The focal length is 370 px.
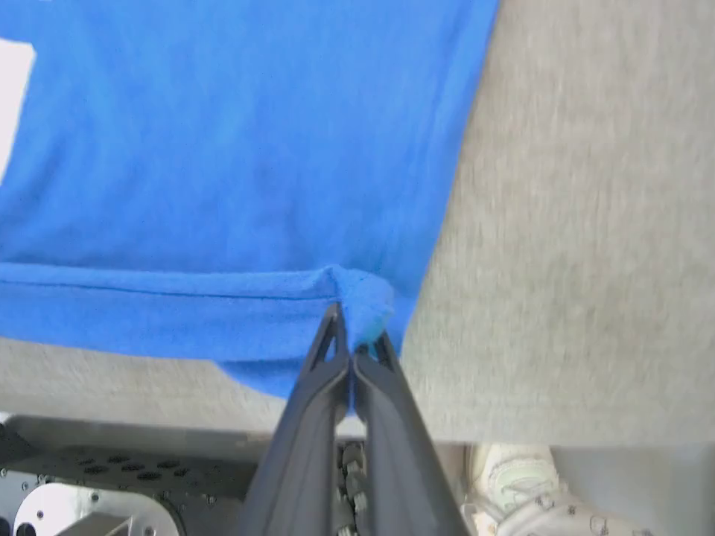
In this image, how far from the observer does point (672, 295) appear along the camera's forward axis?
6.34 inches

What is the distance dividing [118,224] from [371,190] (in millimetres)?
115

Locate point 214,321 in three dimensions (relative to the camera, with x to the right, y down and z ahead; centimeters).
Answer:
(-6.2, 2.3, 16.0)

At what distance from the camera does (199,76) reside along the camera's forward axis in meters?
0.148

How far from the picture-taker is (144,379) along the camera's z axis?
19.5cm

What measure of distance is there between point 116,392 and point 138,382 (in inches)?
0.62

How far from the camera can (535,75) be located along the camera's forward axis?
0.150 m

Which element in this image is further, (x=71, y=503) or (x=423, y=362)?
(x=71, y=503)

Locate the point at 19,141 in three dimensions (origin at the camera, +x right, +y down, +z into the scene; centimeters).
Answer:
(-15.0, -5.6, 15.4)

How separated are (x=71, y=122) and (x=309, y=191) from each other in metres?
0.108

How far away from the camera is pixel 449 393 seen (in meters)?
0.182

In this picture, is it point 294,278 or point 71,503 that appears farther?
point 71,503

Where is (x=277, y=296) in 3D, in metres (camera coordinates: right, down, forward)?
(-0.033, 0.012, 0.152)

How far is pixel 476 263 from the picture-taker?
168 mm

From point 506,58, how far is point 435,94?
0.115 feet

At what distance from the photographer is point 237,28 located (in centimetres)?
14.4

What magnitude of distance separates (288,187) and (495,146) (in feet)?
0.297

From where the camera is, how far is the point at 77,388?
199 mm

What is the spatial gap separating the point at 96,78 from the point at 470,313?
19.3 cm

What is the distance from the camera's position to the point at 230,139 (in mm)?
153
